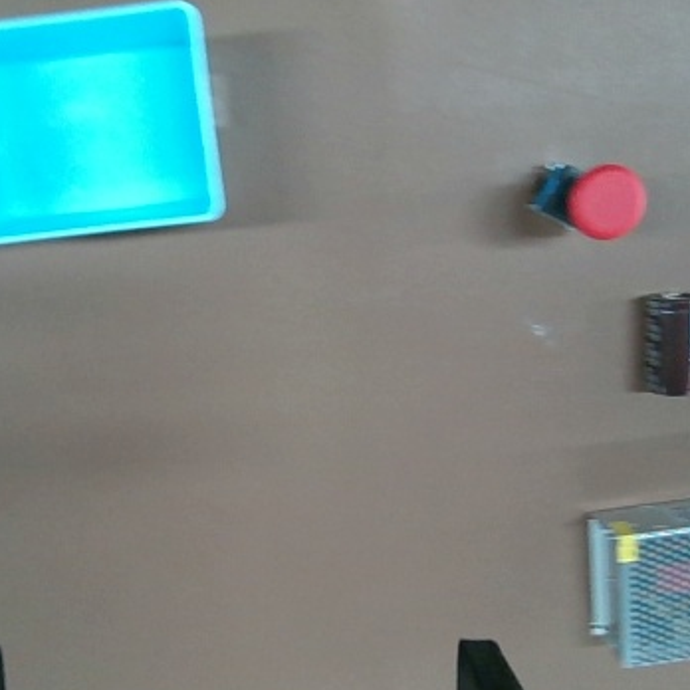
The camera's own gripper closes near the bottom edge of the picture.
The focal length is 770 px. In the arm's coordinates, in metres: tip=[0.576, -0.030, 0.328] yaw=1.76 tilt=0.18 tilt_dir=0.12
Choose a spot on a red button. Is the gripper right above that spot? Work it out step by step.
Red button: pixel (609, 195)
Spot straight below the gripper: (272, 329)
Error right in the picture ≈ 0.177 m
Error up in the picture ≈ 0.083 m
Picture right, in the arm's axes = (cos(yaw), sin(yaw)) = (cos(1.76), sin(1.76)) = (-0.188, 0.982)
Picture up, in the arm's axes = (-sin(yaw), cos(yaw)) = (-0.982, -0.188)
Move = error right × picture right + error up × picture up = 0.177 × (-0.188, 0.982) + 0.083 × (-0.982, -0.188) = (-0.115, 0.158) m
New position = tip + move = (0.576, -0.030) + (-0.115, 0.158) = (0.461, 0.128) m
Length of the move = √((-0.115)² + 0.158²) = 0.195 m
Lined up (within 0.02 m)? 0.195 ≥ 0.02, so no
